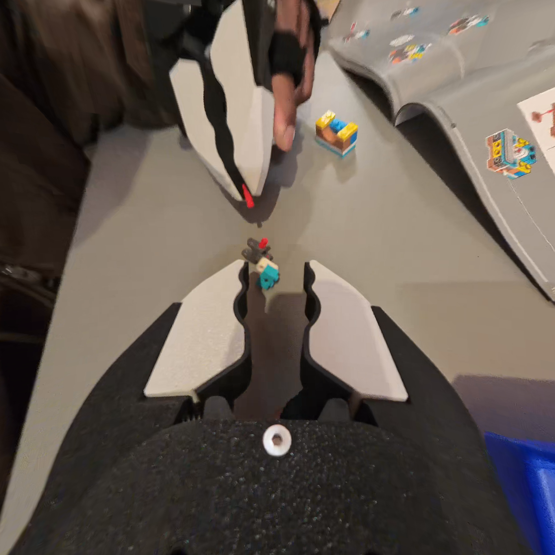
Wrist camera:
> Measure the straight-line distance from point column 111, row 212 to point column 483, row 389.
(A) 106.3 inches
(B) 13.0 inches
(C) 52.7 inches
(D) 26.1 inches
B
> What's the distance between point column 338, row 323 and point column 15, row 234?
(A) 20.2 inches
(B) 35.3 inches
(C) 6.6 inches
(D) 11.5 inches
D
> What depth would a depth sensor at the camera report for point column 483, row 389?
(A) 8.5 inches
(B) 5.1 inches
B
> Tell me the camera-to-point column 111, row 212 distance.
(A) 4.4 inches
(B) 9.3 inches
B
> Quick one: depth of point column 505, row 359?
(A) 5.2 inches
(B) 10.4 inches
A
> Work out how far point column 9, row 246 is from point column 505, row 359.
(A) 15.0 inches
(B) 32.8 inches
A
